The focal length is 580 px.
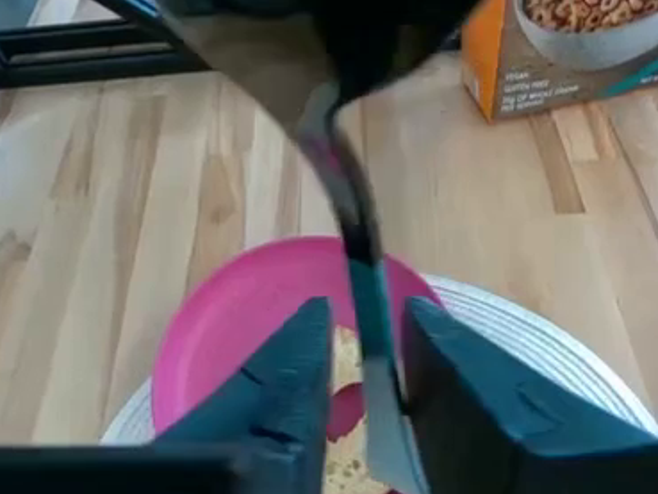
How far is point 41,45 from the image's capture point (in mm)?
593

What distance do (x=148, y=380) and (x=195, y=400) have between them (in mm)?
43

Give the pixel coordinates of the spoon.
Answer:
(353, 268)

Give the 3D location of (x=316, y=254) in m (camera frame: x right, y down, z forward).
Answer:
(-0.009, 0.005, 0.424)

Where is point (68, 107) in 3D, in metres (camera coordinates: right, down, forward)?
(-0.260, -0.139, 0.569)

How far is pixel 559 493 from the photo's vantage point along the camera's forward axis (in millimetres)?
54

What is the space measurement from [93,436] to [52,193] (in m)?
0.231

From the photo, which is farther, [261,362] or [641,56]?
[641,56]

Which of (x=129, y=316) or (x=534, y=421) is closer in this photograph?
(x=534, y=421)

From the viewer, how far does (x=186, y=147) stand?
1.727 ft

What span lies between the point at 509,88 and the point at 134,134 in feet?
1.113

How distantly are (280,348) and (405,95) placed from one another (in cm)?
48.7

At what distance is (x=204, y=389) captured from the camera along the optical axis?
38.3cm

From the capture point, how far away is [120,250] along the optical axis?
0.465 m

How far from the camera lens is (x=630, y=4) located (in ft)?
1.437

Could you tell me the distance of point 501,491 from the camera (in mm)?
66

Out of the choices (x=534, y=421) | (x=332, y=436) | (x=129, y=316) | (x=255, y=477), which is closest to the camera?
(x=255, y=477)

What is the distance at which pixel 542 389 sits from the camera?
0.071 meters
